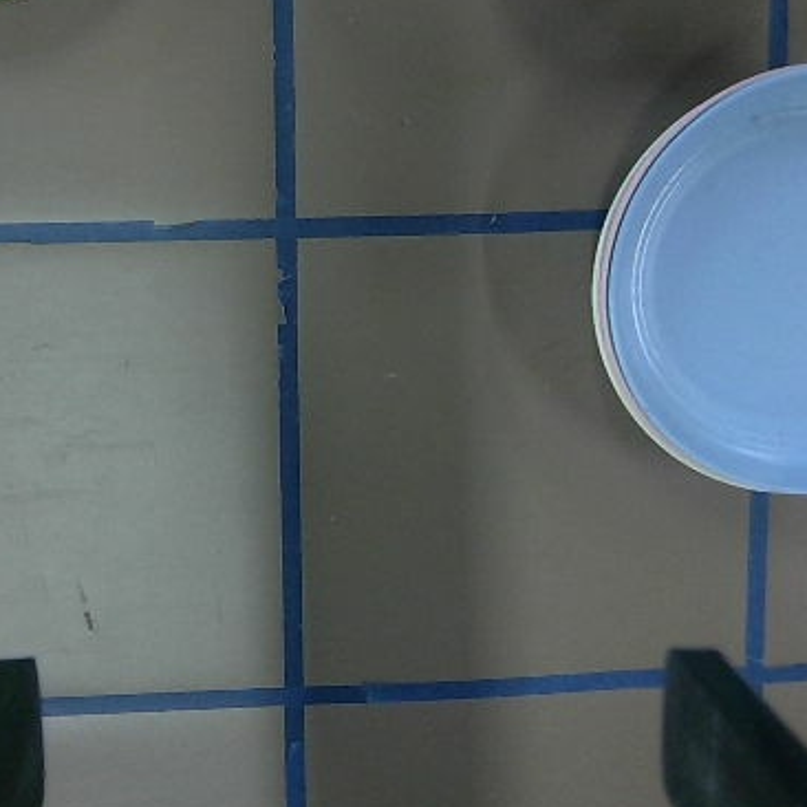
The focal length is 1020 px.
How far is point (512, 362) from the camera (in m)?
0.511
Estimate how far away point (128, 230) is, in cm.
49.4
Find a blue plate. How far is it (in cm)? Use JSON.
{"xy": [786, 261], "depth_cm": 50.3}
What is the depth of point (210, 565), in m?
0.515
